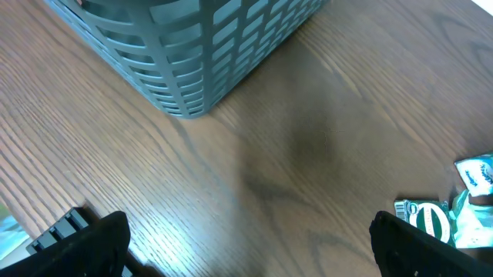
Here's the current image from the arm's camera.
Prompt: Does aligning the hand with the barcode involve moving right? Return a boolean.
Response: true

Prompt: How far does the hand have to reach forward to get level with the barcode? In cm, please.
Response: Close to 19.3 centimetres.

